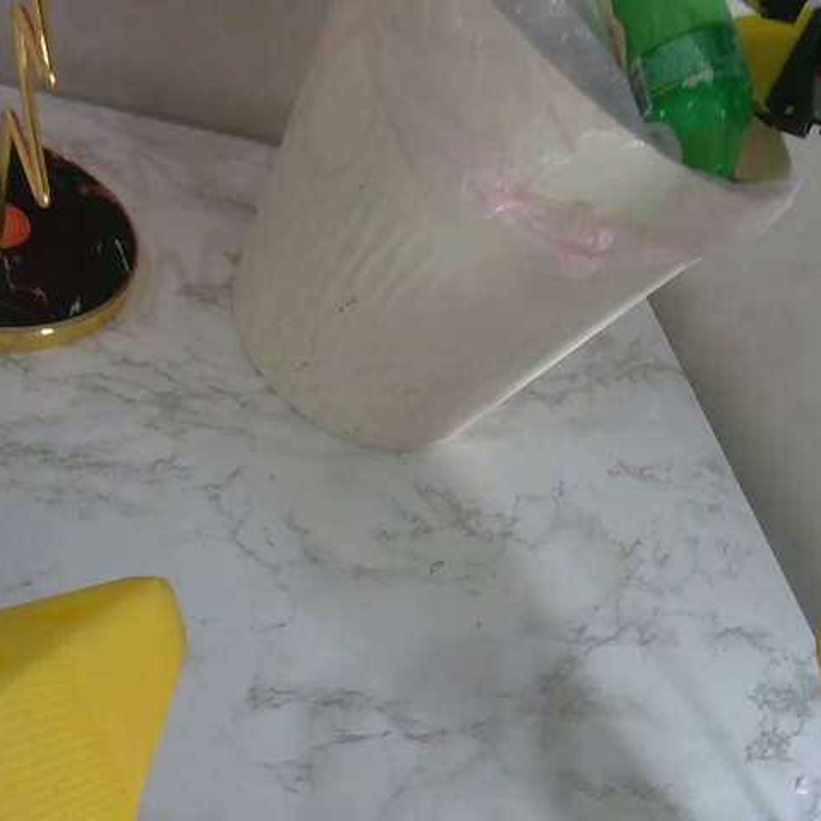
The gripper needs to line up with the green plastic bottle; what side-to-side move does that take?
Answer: 10.0 cm right, more or less.
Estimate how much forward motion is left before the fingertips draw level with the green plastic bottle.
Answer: About 33.1 cm along the axis.
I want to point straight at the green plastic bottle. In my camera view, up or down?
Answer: Should be up.
